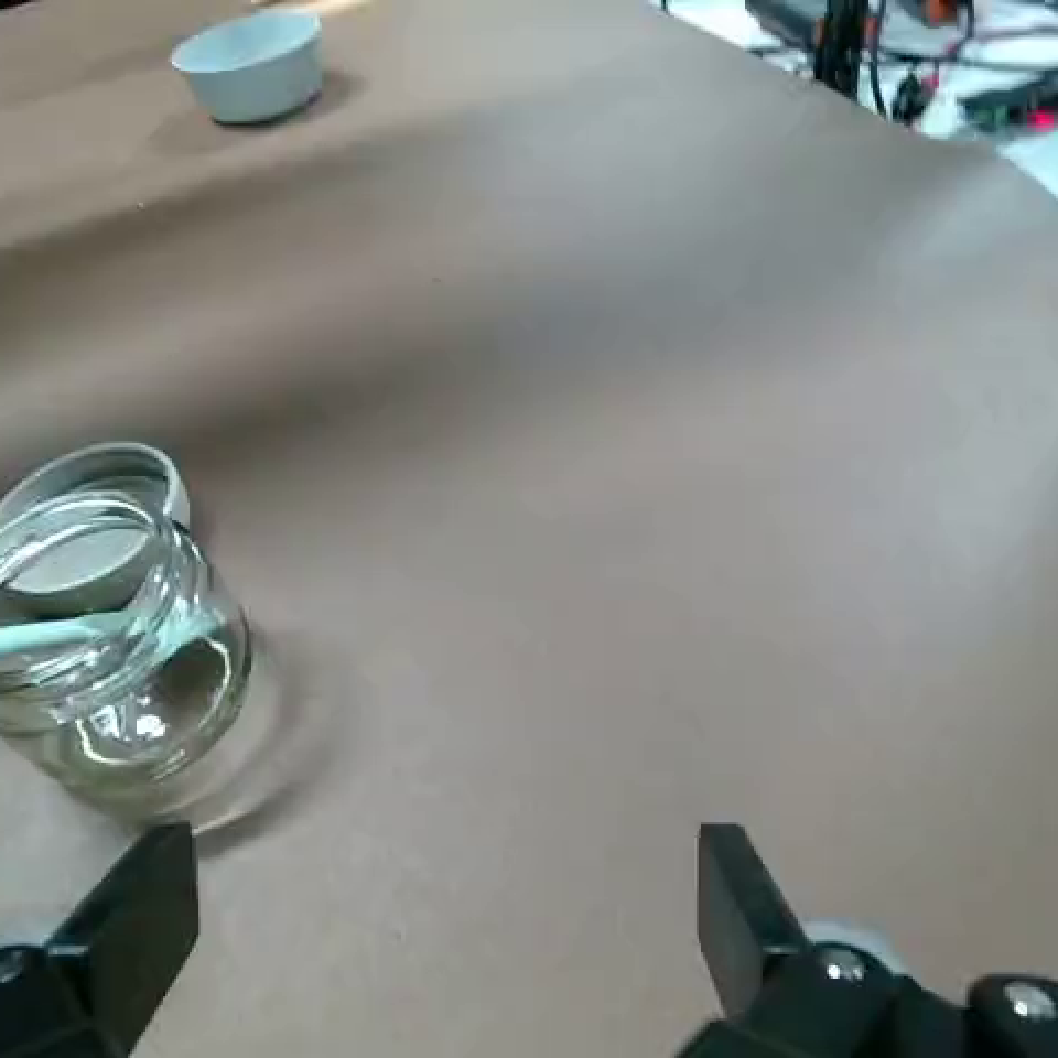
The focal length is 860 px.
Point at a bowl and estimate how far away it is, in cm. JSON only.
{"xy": [250, 67], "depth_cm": 61.5}
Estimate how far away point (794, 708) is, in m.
0.27
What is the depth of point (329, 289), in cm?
47.4
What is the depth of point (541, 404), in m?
0.38
